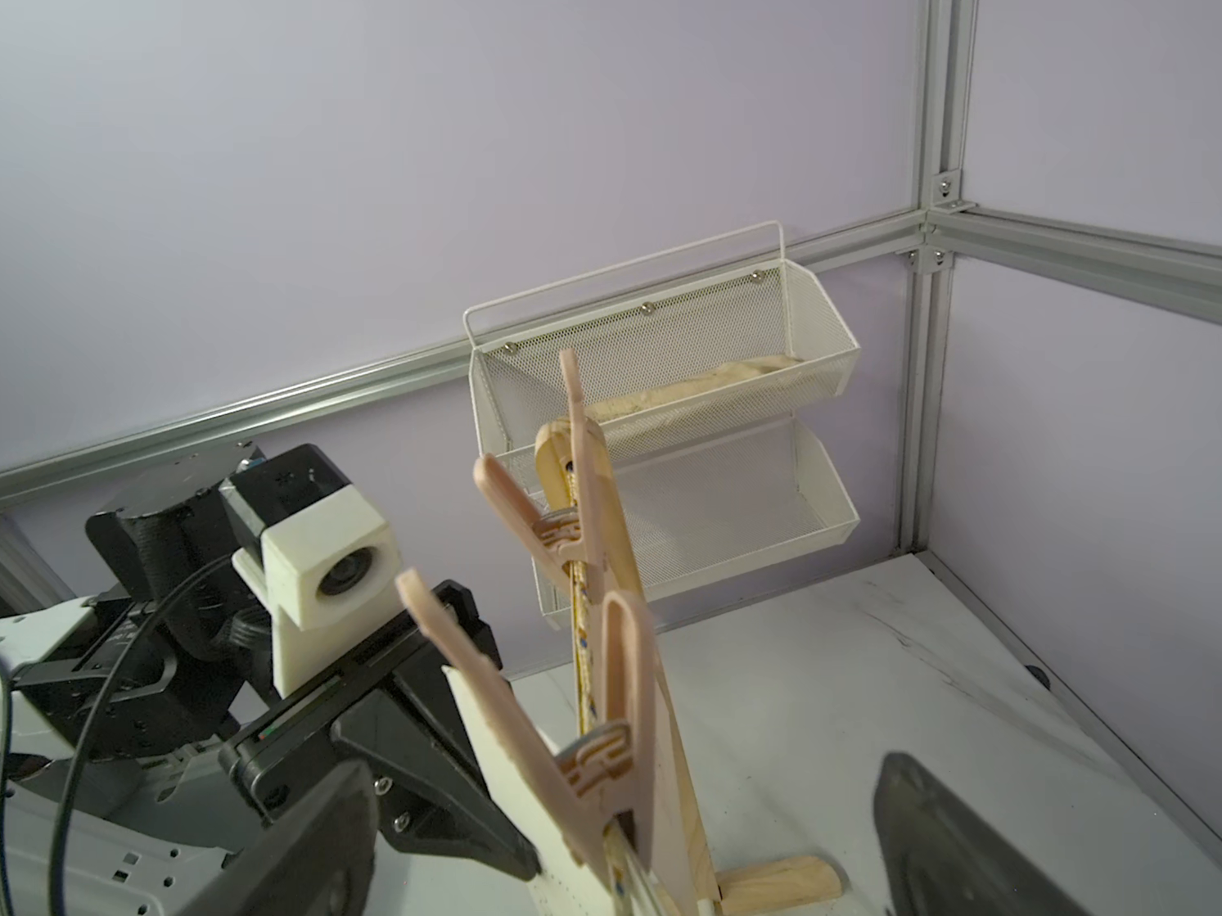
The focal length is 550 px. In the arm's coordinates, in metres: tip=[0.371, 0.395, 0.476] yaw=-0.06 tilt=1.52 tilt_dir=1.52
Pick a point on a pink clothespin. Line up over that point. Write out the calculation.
Pink clothespin: at (605, 742)
Where the gripper would land: (635, 845)
Error right in the picture ≈ -0.004 m
Error up in the picture ≈ 0.010 m
Picture right, in the arm's axes = (cos(yaw), sin(yaw)) = (cos(-0.06), sin(-0.06)) = (0.998, -0.060)
Picture up, in the arm's axes = (-sin(yaw), cos(yaw)) = (0.060, 0.998)
Move = error right * picture right + error up * picture up = -0.004 * (0.998, -0.060) + 0.010 * (0.060, 0.998) = (-0.003, 0.010) m
New position = tip + move = (0.371, 0.395) + (-0.003, 0.010) = (0.368, 0.405) m
Distance to move = sqrt((-0.003)^2 + 0.010^2) = 0.010 m
Already lined up (within 0.02 m)? 0.010 < 0.02, so yes
